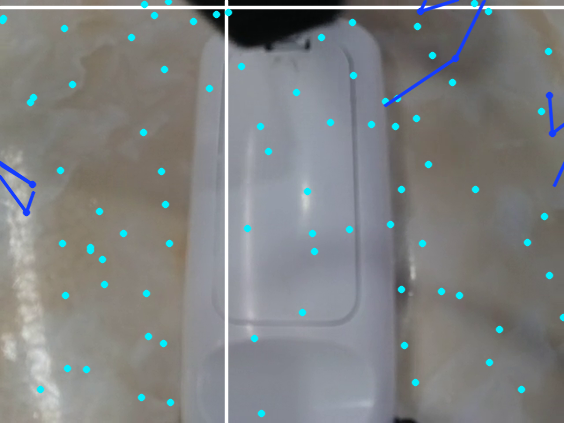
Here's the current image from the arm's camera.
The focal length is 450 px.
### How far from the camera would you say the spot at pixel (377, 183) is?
about 95 millimetres

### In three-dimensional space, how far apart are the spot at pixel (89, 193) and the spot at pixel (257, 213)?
about 52 millimetres

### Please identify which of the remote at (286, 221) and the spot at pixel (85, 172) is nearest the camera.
the remote at (286, 221)

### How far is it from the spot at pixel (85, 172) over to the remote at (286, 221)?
about 61 millimetres

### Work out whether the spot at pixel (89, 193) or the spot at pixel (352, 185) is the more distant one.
the spot at pixel (89, 193)

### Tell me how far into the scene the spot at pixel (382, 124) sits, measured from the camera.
about 100 millimetres

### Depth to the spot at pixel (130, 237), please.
about 109 millimetres

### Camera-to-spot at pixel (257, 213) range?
about 87 millimetres

